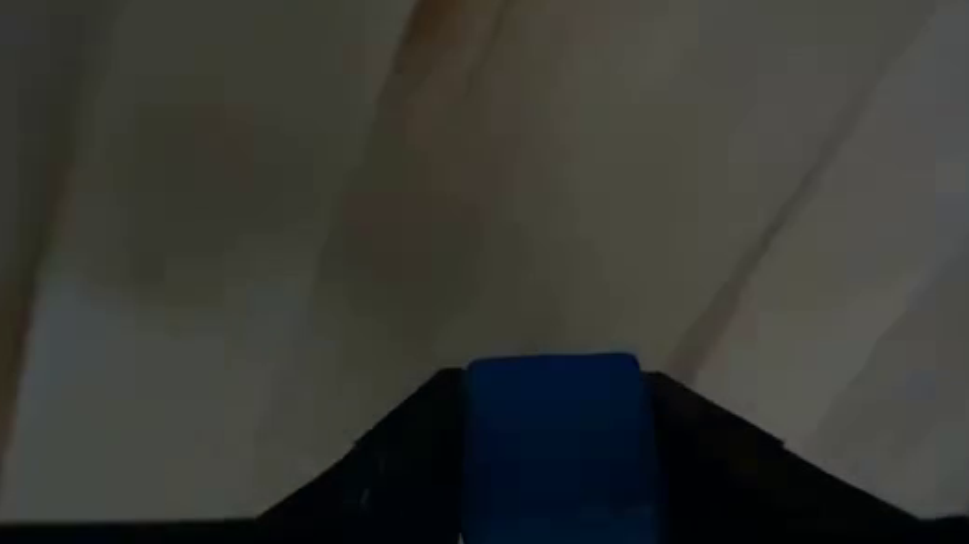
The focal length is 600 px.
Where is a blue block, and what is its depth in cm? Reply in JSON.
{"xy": [558, 456], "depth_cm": 8.4}
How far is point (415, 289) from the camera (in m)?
0.12
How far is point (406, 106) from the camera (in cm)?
10.8
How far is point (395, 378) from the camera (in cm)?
13.2
